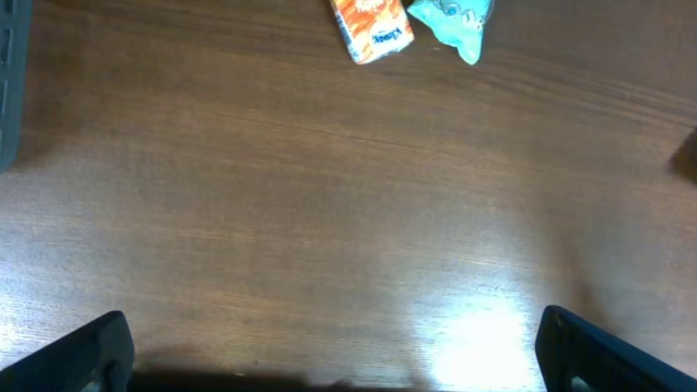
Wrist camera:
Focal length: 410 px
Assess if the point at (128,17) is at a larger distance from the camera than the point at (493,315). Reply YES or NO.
NO
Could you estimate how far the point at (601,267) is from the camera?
approximately 45.1 cm
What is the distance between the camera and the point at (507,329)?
approximately 44.1 cm
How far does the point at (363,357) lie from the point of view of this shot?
approximately 41.6 cm
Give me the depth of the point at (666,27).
approximately 42.3 cm
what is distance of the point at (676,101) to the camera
approximately 43.7 cm
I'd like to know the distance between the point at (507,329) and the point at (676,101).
approximately 30.0 cm
